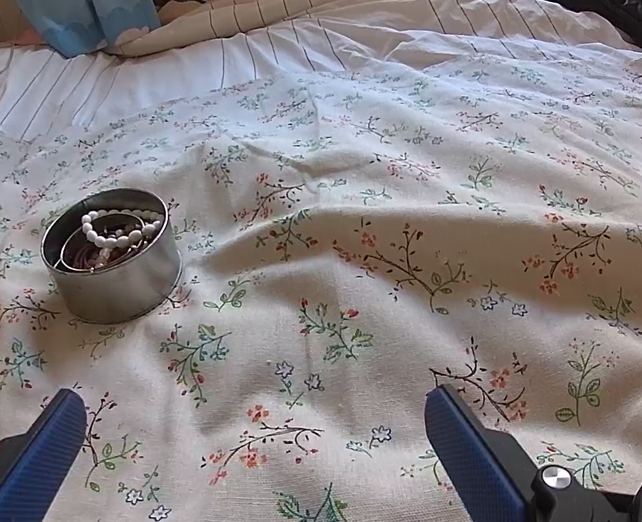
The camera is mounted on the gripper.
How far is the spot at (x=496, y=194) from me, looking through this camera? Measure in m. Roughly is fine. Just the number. 0.28
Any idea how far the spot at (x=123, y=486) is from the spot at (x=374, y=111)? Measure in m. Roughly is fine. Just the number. 0.38
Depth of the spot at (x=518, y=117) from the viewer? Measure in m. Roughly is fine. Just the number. 0.35
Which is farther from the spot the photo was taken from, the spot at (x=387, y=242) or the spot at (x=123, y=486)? spot at (x=387, y=242)
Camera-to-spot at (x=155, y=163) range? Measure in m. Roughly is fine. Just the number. 0.39
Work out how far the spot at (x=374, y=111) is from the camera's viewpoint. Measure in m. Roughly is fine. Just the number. 0.41
